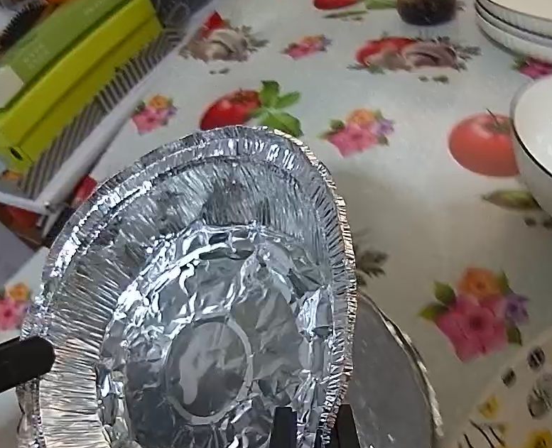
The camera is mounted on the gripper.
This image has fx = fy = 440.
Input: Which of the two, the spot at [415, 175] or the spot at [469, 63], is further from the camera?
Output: the spot at [469, 63]
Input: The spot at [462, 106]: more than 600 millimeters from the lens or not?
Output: no
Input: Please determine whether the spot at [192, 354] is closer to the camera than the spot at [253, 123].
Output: yes
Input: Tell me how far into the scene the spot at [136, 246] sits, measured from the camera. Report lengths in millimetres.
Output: about 206 millimeters
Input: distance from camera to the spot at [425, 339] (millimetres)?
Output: about 216 millimeters
